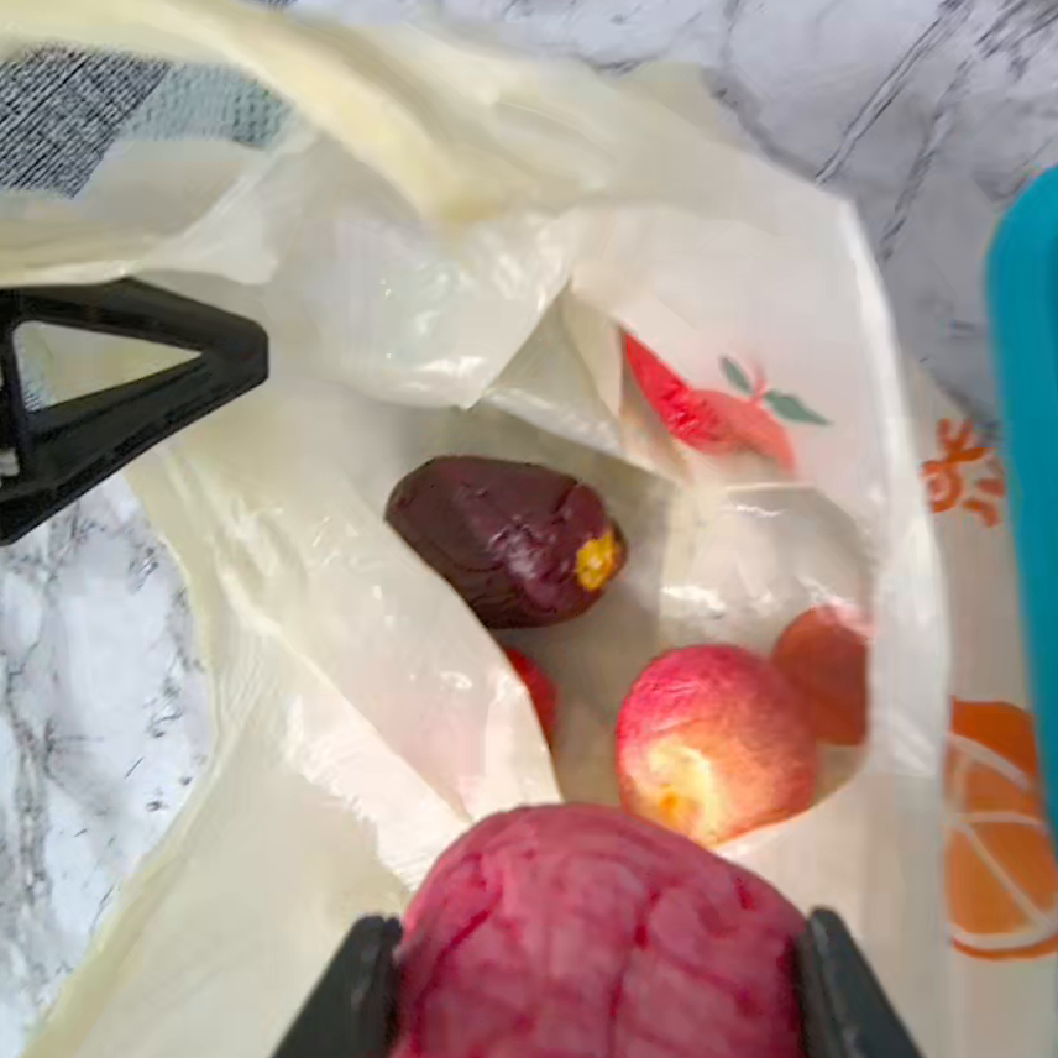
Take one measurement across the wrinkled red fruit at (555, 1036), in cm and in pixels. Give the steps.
Real size ≈ 3.9 cm
Edge pixels: (397, 1036), (800, 1036)
Size in the image = 800 - 397 = 403 px
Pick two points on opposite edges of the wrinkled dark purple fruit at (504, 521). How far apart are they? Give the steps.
Real size ≈ 6.9 cm
Edge pixels: (442, 456), (587, 607)
Size in the image = sqrt((587 - 442)^2 + (607 - 456)^2) = 209 px
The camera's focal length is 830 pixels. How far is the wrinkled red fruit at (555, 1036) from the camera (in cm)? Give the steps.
Depth = focal length * real size / size in the image = 830 * 3.9 / 403 = 8.0 cm
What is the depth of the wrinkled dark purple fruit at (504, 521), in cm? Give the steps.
Depth = focal length * real size / size in the image = 830 * 6.9 / 209 = 27.4 cm
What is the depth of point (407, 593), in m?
0.242
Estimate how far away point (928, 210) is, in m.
0.347
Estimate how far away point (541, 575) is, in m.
0.270
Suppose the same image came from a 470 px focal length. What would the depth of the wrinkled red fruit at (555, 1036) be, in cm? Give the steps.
Depth = focal length * real size / size in the image = 470 * 3.9 / 403 = 4.5 cm
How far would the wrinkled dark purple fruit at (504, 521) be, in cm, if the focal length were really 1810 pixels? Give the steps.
Depth = focal length * real size / size in the image = 1810 * 6.9 / 209 = 59.8 cm
